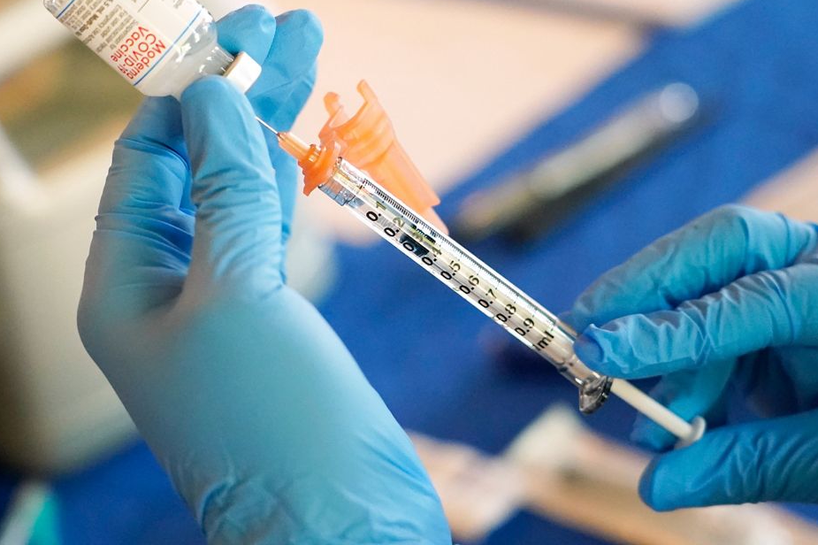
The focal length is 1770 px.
Input: Can you tell how far the syringe at (x=474, y=282) is from the camera? Give it in inches.
Output: 17.1 in.
Input: What's the camera's distance to the vaccine vial? Give it in inches.
Output: 15.2 in.
Input: What's the camera depth reading for the surface at (x=229, y=405)? Give it in inches.
Output: 15.3 in.
Input: Looking at this photo, would you say the surface at (x=254, y=448) is nearer to the camera than the surface at (x=18, y=355)?
Output: Yes.
Input: What distance is the orange plastic cap at (x=378, y=152) from the camera at? Give it in inches.
Output: 16.4 in.
Input: What is the depth value of the blue nitrile glove at (x=237, y=320)? Give it in inches.
Output: 15.4 in.
Input: Could you work out the distance between the orange plastic cap at (x=378, y=152) and the vaccine vial at (x=141, y=21)? Give it in inches.
Output: 2.6 in.
